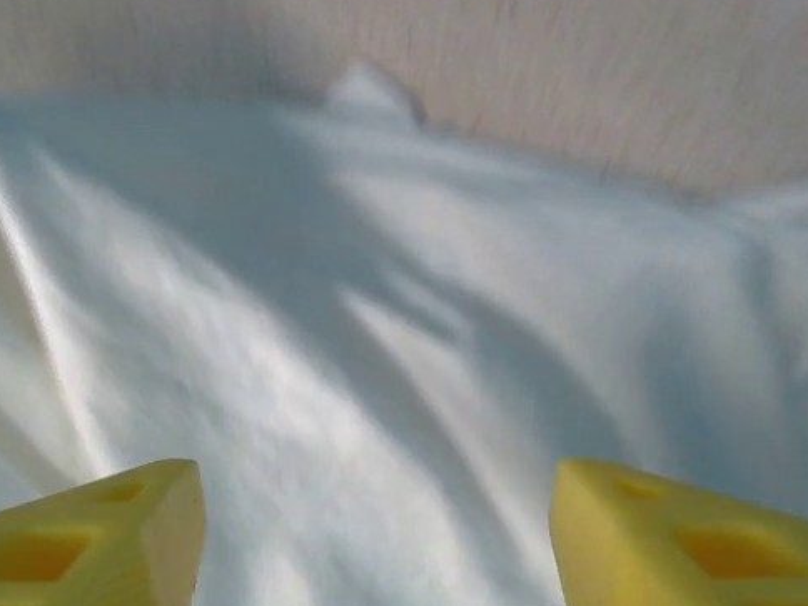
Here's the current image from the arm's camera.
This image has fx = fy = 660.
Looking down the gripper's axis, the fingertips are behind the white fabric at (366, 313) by 11.4 centimeters.
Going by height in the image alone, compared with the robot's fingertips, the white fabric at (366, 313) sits higher.
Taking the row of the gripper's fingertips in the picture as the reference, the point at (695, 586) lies below it.
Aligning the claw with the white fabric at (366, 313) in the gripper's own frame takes 0.2 centimeters to the left and 4.1 centimeters down.
